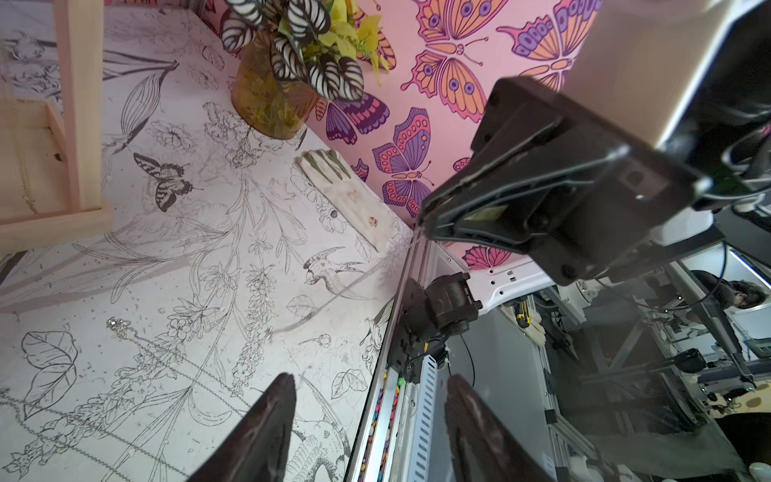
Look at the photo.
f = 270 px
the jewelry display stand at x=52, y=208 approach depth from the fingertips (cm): 20.5
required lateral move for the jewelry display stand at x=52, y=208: left
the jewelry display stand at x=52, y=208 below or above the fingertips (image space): above
